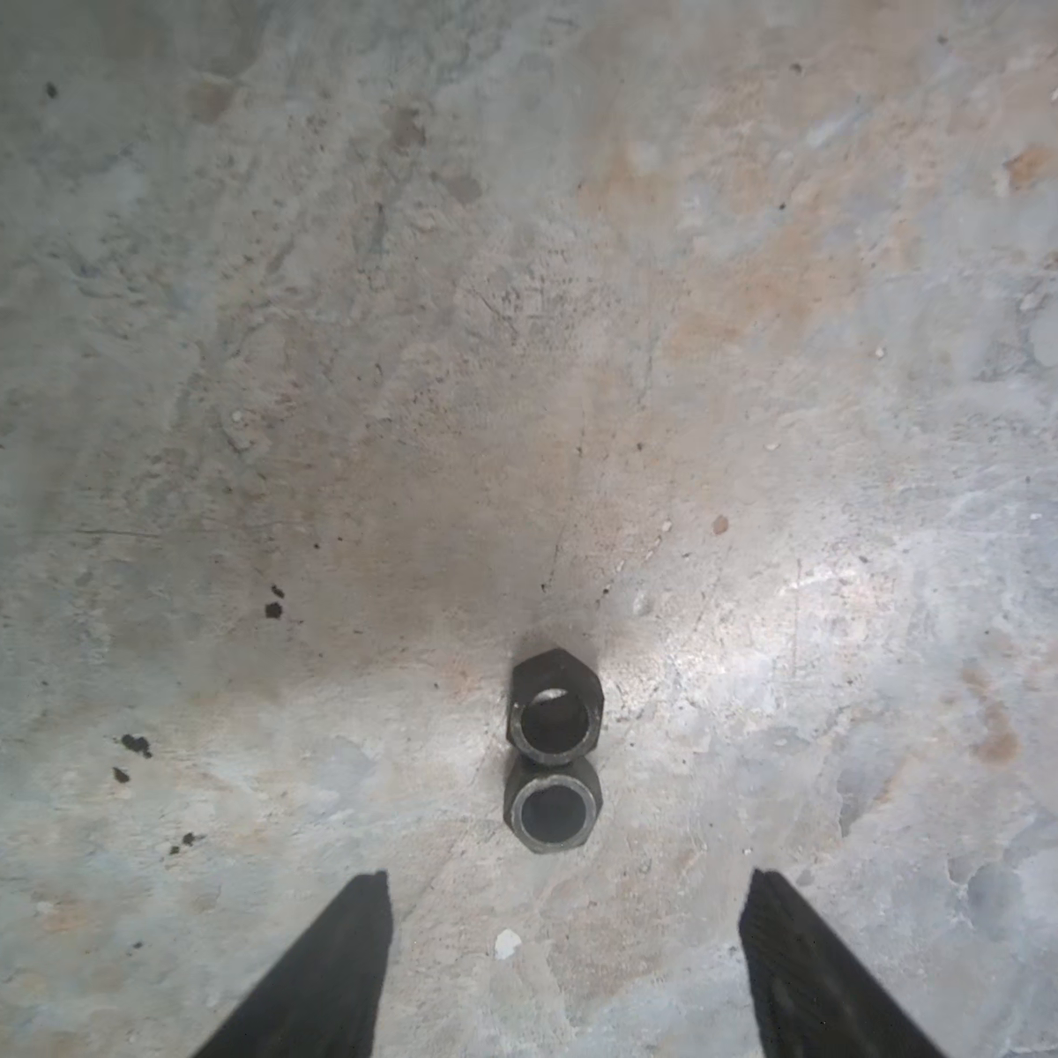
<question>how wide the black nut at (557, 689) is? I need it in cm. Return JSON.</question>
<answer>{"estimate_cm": 2.1}</answer>
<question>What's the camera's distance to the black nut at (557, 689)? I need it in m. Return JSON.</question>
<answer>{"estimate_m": 0.136}</answer>
